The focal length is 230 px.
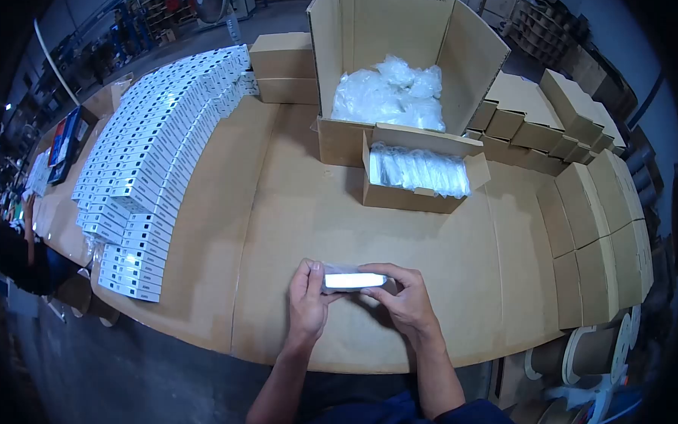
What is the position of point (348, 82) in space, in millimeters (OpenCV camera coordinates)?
(24, -316, 508)

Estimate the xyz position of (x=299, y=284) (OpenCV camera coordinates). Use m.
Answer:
(-0.059, 0.109, 0.336)

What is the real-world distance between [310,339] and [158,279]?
392 mm

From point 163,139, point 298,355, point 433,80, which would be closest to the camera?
point 298,355

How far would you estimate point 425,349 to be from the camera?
0.318 metres

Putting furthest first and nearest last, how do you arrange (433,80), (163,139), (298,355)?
(433,80) → (163,139) → (298,355)

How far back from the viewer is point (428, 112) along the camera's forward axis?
51.4 cm

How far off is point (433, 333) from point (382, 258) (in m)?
0.190

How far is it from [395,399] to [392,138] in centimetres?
53.1

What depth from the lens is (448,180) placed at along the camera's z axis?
43.1 centimetres

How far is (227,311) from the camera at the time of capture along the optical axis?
0.407 meters

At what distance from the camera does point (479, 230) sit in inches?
19.44

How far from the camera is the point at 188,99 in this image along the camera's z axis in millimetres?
453

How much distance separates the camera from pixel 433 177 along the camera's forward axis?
43.4 cm

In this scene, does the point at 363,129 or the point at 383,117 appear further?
the point at 383,117

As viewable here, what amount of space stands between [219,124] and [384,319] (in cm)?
68.8

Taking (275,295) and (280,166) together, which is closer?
(275,295)

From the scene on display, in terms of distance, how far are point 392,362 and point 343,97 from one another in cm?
57.9

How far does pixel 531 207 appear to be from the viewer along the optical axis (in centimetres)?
52.7

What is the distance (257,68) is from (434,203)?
22.39 inches

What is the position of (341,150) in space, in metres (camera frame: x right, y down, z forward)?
(0.005, -0.130, 0.483)

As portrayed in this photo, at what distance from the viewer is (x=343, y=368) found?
0.368m
